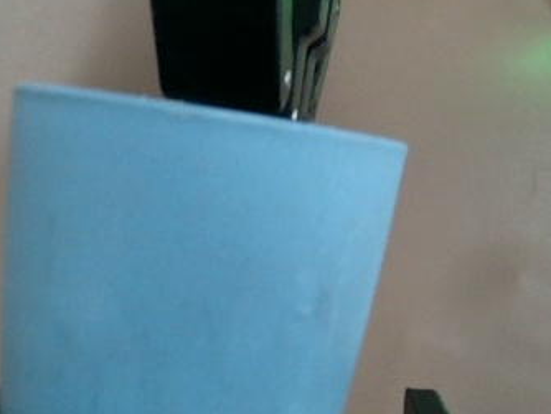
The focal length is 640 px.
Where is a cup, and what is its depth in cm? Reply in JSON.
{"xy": [195, 248], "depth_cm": 9.8}
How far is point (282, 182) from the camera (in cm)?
9.8
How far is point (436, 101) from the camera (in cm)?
60.1
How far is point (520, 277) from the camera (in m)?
0.62
